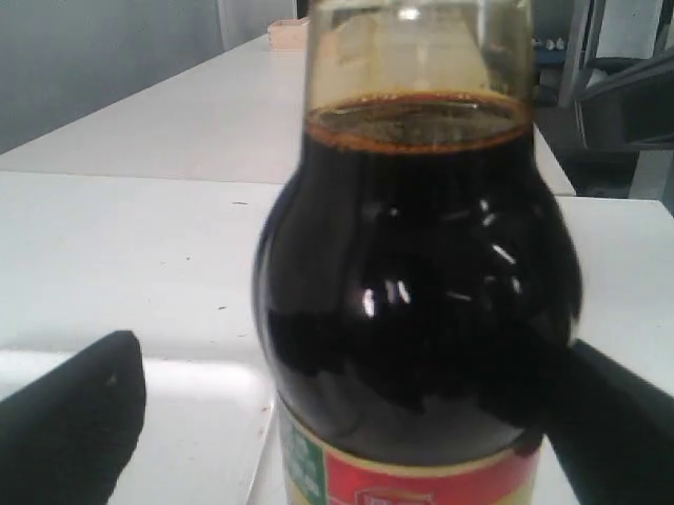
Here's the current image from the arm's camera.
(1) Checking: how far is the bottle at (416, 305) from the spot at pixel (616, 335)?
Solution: 29.3 centimeters
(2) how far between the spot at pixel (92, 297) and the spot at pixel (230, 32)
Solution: 201.9 centimeters
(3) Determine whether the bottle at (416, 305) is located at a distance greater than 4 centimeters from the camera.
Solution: Yes
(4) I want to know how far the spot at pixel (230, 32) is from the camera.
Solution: 217.2 centimeters
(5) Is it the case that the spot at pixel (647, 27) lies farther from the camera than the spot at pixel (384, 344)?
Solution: Yes
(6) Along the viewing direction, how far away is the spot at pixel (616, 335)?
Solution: 31.8 centimeters
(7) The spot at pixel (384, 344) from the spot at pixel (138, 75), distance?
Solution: 160.9 centimeters
